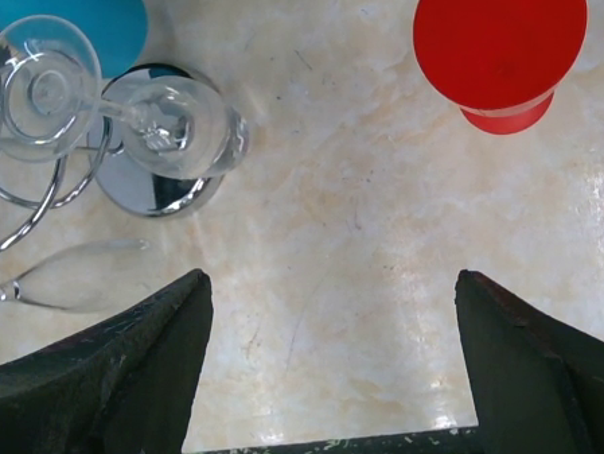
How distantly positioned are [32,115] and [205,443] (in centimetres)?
37.1

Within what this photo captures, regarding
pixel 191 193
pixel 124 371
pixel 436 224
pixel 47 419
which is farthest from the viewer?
pixel 191 193

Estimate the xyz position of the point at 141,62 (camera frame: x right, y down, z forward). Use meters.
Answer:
(-0.153, -0.158, 0.514)

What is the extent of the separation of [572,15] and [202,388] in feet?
1.438

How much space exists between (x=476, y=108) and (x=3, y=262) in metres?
0.540

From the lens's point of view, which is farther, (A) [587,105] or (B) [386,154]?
(B) [386,154]

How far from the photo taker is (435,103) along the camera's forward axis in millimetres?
417

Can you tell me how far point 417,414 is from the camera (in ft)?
1.448

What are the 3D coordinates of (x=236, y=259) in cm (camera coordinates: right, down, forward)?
(-5.9, 2.9, 49.2)

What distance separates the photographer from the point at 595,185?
379mm

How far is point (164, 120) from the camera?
1.119ft

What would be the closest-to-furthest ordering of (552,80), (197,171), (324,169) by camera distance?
(552,80)
(197,171)
(324,169)

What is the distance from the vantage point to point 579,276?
387mm

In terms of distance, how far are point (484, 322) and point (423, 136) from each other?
0.326 m

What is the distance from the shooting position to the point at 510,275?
1.332 ft

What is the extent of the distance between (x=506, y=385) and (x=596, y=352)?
22 mm

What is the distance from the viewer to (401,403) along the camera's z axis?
446 mm

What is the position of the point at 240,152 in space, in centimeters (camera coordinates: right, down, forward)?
(-5.1, -6.2, 44.4)

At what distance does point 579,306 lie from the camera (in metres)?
0.389

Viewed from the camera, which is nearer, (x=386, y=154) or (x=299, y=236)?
(x=386, y=154)

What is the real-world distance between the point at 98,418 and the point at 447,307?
37.6cm

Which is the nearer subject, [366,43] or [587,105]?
[587,105]

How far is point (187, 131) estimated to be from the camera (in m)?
0.345
